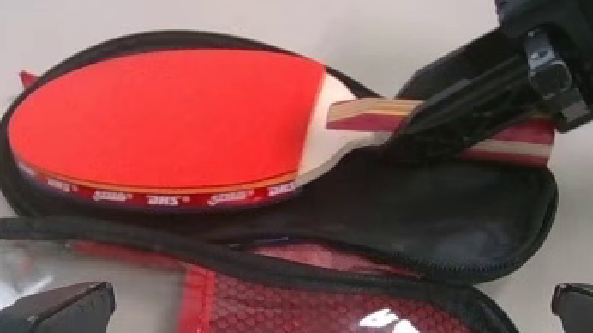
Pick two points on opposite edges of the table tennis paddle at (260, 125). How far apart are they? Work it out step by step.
Real size ~ 18.2 cm
Edges: (9, 137), (401, 119)
Apparent size = sqrt((401 - 9)**2 + (137 - 119)**2) = 392 px
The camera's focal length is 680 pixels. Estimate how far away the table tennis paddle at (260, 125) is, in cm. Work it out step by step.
Distance = focal length * real size / apparent size = 680 * 18.2 / 392 = 31.6 cm
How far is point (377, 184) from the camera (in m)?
0.301
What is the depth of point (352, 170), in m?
0.307
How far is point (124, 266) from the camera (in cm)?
29.6
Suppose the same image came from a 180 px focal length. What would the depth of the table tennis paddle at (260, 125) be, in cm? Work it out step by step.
Distance = focal length * real size / apparent size = 180 * 18.2 / 392 = 8.4 cm
